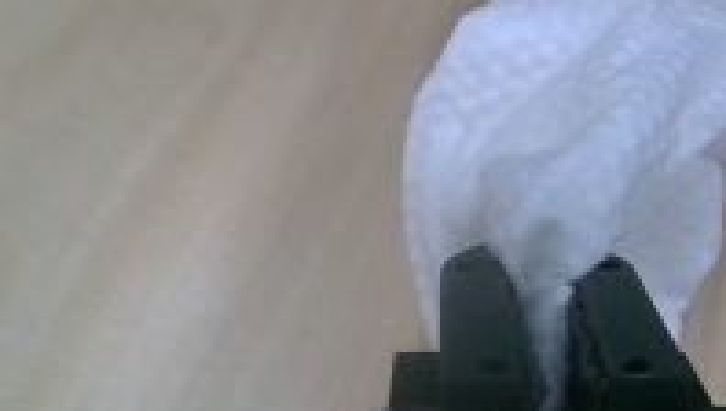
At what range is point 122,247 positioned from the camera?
0.568 feet

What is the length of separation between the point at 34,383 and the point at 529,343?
10.5cm

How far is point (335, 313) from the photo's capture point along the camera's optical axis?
0.560 feet

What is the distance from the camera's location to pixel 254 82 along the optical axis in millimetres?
202

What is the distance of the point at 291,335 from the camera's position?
0.17 meters

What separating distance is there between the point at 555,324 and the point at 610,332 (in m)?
0.01

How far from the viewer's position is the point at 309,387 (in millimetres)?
161

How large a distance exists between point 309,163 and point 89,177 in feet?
0.16

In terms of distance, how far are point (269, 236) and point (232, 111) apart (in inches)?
1.39

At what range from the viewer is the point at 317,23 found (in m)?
0.22

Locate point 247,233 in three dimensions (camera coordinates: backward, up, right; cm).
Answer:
(-17.9, -0.6, -2.5)

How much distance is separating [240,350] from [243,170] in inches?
1.74

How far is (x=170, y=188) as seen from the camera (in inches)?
7.18

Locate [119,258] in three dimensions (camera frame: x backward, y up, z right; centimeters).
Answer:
(-17.1, -1.1, -5.0)

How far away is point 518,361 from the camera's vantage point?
8.1cm

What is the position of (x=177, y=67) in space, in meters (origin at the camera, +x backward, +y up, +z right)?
(-0.202, 0.033, -0.044)

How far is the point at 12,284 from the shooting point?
166mm

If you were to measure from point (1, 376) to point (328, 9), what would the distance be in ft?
0.40
